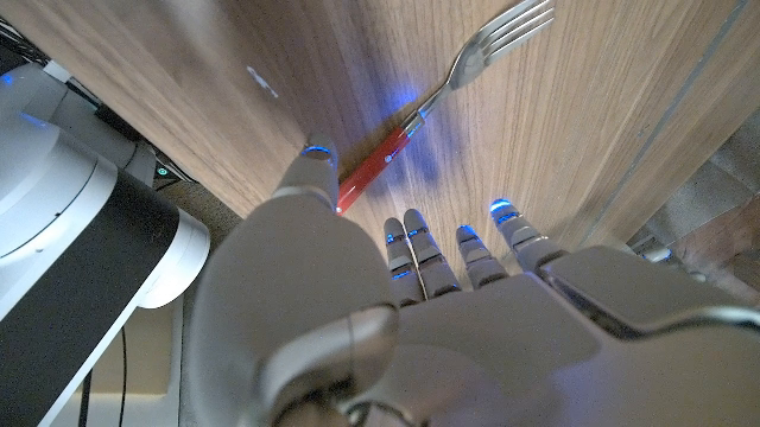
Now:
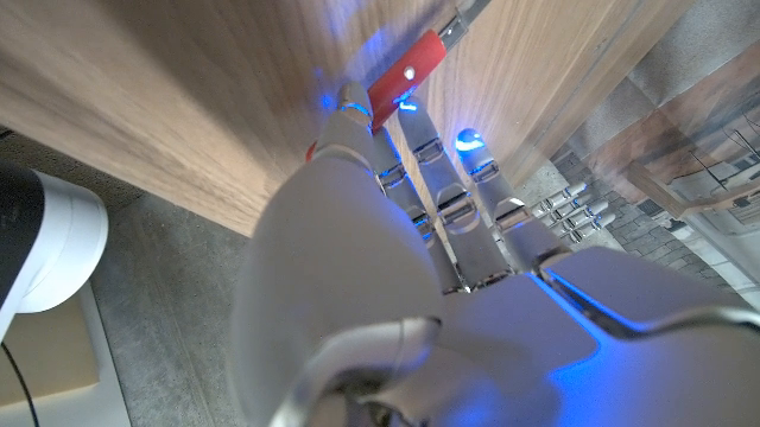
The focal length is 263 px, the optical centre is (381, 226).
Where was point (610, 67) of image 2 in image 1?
[674, 150]
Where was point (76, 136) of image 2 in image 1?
[211, 177]
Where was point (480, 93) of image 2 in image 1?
[501, 167]
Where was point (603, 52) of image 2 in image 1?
[654, 137]
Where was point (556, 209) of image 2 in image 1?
hidden
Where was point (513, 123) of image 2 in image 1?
[553, 198]
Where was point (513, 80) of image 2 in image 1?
[538, 158]
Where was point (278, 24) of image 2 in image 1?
[327, 120]
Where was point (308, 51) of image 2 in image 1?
[345, 135]
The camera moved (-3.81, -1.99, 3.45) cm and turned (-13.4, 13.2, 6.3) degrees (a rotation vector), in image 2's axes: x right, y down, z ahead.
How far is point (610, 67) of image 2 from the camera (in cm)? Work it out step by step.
Same point in image 1: (674, 150)
Lens distortion: small, but non-square pixels can throw off triangulation
Depth ≈ 44.1 cm
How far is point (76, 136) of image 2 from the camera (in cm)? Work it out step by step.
Same point in image 1: (211, 177)
Lens distortion: small
Without the rotation = (211, 177) rotated by (13.4, -13.2, -6.3) degrees = (78, 119)
Disparity in y = 119 - 136 = -17 px
Pixels from centre = 119 - 226 = -107 px
Depth = (focal length · move down - pixels from centre · move ahead) / disparity = (263 · (-1.99) - (-107) · 3.45) / (-17) = (-523.37 - (-369.15)) / (-17) = -154.22 / (-17) = 9.1 cm
